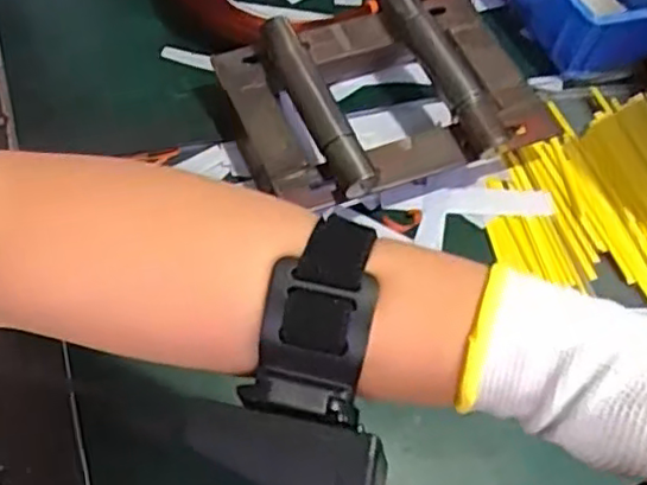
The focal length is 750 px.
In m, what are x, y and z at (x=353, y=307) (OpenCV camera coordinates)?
(0.008, 0.021, 0.252)

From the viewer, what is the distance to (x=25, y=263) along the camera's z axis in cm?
25.5

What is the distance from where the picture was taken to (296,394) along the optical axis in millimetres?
265

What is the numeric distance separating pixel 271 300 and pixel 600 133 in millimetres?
373

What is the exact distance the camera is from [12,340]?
3.878ft

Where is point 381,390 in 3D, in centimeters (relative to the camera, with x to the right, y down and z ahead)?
(1.8, 5.2, 27.6)

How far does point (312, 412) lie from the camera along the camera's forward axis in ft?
0.864

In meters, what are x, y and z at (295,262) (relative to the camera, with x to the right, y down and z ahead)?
(-0.012, 0.007, 0.259)

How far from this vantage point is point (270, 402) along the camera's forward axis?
0.265 meters

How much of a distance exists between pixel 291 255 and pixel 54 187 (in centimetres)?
9.4

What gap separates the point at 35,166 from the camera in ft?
0.901

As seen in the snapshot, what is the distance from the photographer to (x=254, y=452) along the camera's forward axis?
259mm

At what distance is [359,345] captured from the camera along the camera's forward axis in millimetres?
256

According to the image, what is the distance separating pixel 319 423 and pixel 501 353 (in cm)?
6.4

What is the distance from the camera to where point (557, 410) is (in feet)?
0.829
